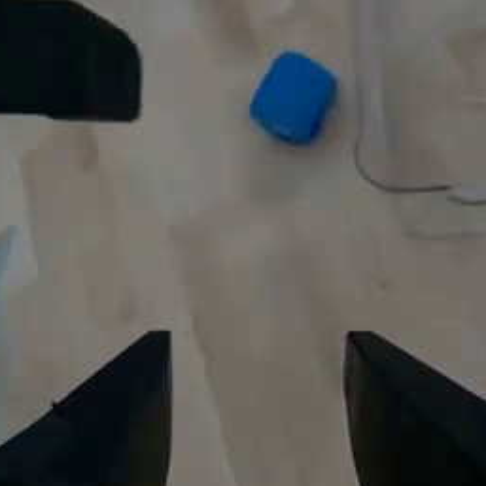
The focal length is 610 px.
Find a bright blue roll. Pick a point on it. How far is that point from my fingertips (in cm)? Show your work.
Where the fingertips would meet: at (253, 354), depth ~ 10.9 cm
Bright blue roll: at (295, 95), depth ~ 45.7 cm
Forward = object depth - fingertip depth = 45.7 - 10.9 = 34.8 cm
Right of the fingertips ~ 6.6 cm
Down from the fingertips ~ -13.4 cm
Distance = sqrt(forward**2 + right**2 + down**2) = sqrt(34.8**2 + 6.6**2 + (-13.4)**2) = 37.9 cm
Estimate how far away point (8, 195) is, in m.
0.603
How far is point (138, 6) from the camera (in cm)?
61.2
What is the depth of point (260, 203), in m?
0.486
